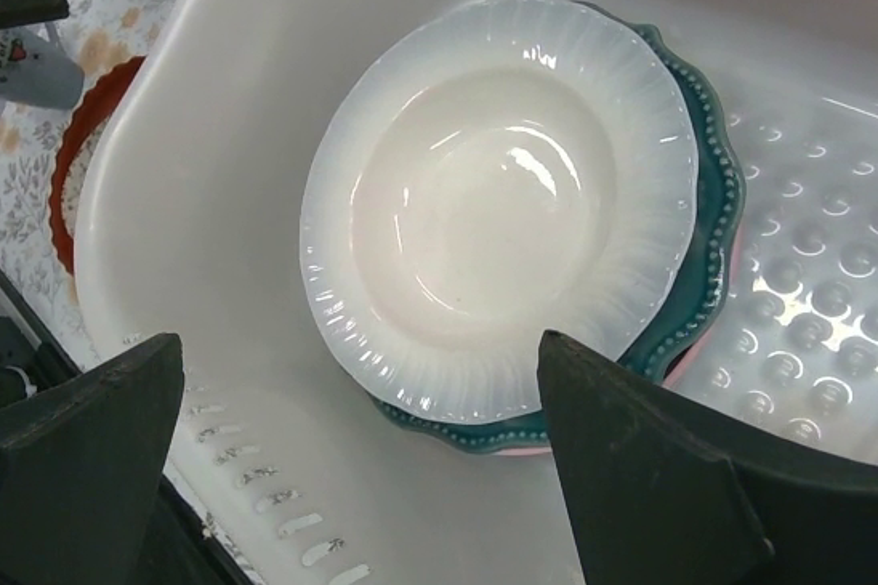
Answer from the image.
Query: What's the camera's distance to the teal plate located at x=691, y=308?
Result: 9.0 in
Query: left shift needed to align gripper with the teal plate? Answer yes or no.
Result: No
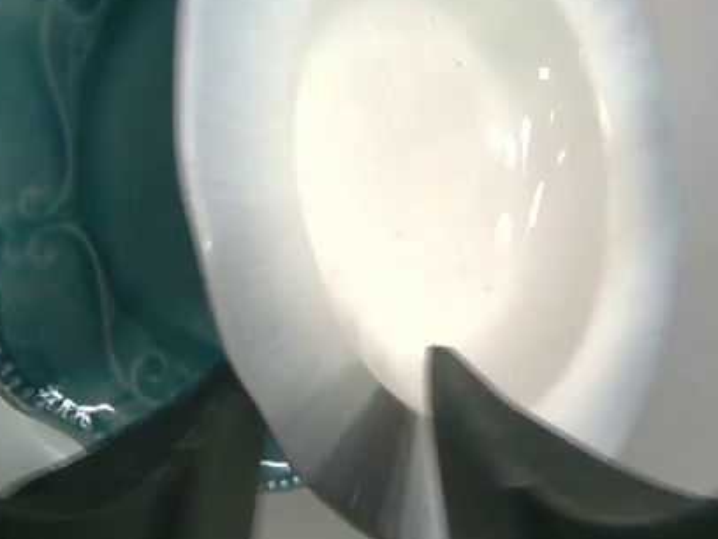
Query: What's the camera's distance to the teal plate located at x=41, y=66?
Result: 5.8 in
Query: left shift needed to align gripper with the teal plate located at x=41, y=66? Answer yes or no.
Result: Yes
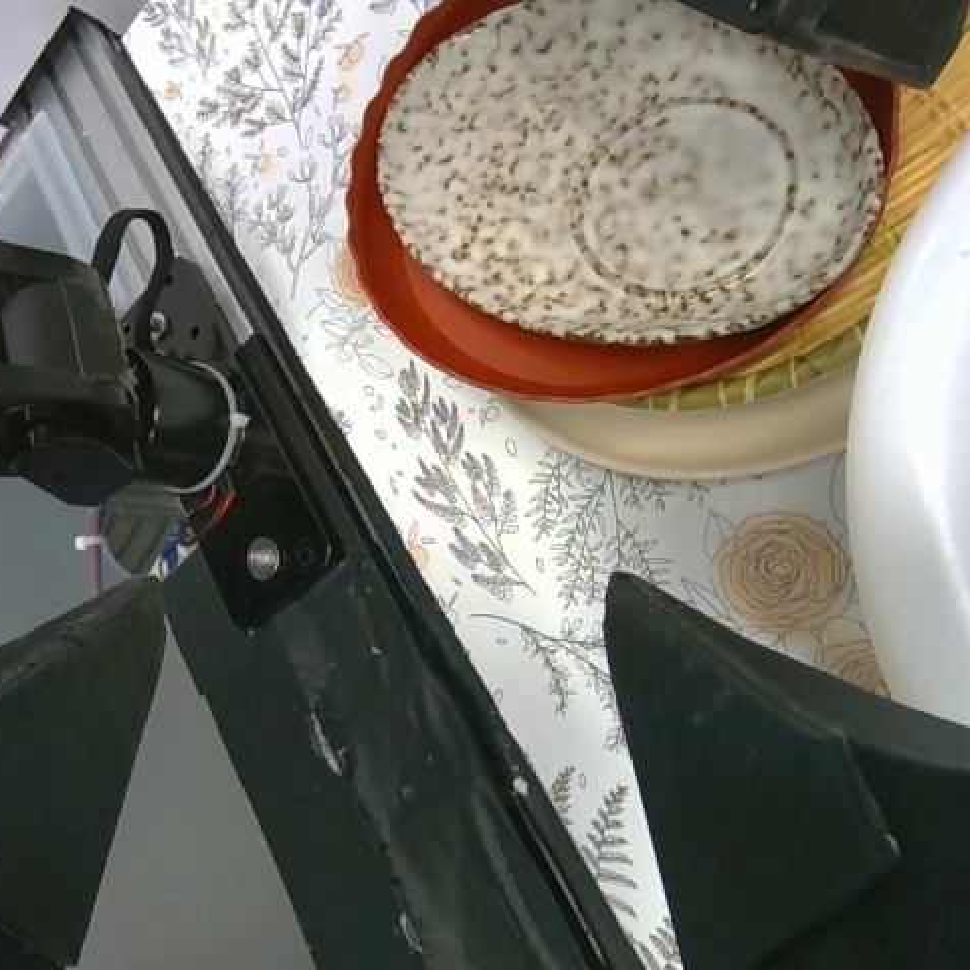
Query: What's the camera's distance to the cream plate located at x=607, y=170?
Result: 10.3 in
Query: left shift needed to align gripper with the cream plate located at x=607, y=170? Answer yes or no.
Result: No
